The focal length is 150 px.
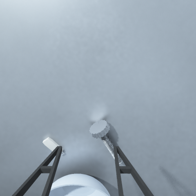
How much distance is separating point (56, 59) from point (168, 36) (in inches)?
5.38

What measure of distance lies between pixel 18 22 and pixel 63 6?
5.5cm

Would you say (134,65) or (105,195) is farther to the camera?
(105,195)

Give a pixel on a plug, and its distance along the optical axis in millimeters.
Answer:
(51, 144), 242 millimeters

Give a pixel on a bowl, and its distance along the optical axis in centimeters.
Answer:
[78,189], 29.6 centimeters

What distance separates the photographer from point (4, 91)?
20.6 cm

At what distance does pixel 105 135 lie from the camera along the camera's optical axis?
218 millimetres

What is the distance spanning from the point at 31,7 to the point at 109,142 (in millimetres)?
196

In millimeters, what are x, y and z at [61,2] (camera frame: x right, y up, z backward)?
(-40, 101, -160)

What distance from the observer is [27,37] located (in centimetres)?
17.5

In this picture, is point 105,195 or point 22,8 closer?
point 22,8

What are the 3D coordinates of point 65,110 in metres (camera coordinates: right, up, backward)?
(-0.048, -0.019, -0.220)

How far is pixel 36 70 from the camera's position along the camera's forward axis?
7.58 inches

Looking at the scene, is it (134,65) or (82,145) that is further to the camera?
(82,145)

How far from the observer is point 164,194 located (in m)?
0.310

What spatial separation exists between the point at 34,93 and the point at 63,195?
0.222 metres

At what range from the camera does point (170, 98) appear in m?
0.211

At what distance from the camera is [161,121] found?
228 mm

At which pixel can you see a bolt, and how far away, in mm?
(101, 131), 203 mm

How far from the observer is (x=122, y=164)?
0.271m
